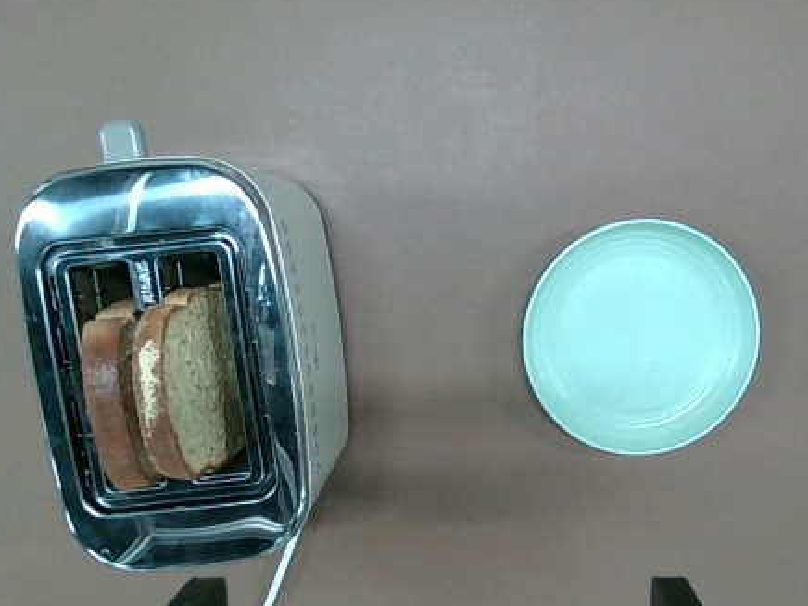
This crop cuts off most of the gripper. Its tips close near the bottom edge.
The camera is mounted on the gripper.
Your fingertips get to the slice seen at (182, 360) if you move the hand 16 cm left, 2 cm up and 23 cm forward.
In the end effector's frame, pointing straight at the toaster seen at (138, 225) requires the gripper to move up.
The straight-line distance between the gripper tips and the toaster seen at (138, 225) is 33 cm.
